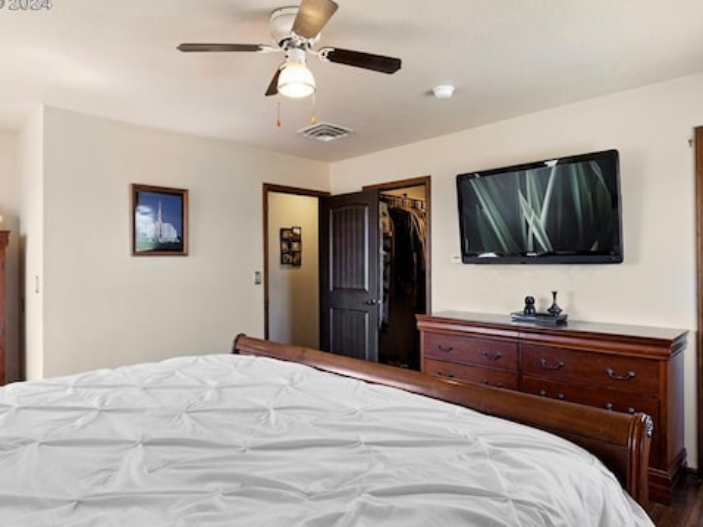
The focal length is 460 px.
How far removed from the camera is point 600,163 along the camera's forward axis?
2.94 m

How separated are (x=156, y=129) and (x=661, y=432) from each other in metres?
3.99

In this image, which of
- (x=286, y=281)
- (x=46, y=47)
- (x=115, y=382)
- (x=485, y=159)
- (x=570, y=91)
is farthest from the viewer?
(x=286, y=281)

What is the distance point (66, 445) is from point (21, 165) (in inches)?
132

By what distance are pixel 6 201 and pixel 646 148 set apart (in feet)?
16.0

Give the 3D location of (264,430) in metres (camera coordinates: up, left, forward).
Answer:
(-0.49, 0.26, 1.34)

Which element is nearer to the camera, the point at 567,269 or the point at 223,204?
the point at 567,269

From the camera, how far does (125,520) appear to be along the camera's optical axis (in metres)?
0.87

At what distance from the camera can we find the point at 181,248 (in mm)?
3830

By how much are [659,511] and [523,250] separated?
1.73 metres

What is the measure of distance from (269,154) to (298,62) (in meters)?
2.49

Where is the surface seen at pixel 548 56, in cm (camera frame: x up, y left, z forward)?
(111, -105, 251)

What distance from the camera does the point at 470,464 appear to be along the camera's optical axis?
1087mm

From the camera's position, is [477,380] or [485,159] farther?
[485,159]

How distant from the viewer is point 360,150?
177 inches

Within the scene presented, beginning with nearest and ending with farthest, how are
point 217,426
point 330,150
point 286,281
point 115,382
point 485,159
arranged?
point 217,426 → point 115,382 → point 485,159 → point 330,150 → point 286,281

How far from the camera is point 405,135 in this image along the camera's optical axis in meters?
4.01

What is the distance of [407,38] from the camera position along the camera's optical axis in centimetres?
230

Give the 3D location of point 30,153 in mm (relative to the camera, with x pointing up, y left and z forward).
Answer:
(825, 2417, 3420)

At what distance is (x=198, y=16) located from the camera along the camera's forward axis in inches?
80.9

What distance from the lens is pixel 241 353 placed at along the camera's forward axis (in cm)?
273

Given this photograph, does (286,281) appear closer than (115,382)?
No

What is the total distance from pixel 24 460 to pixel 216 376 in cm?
88
